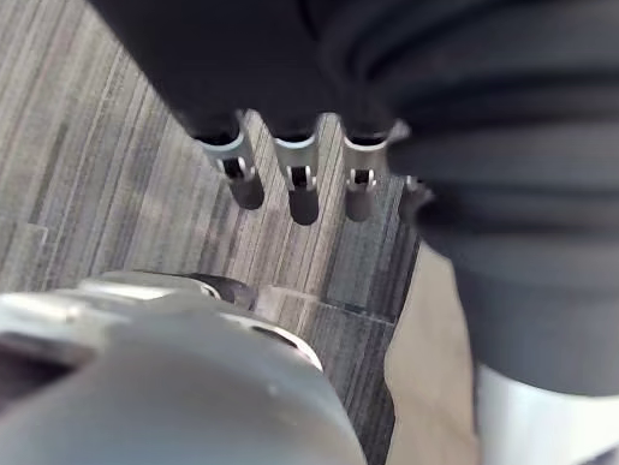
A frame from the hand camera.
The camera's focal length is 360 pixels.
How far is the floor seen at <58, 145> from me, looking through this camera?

62.5 cm

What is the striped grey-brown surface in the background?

The floor

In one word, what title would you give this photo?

Robotics

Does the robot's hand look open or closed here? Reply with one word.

Open

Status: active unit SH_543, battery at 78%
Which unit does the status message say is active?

Unit SH_543

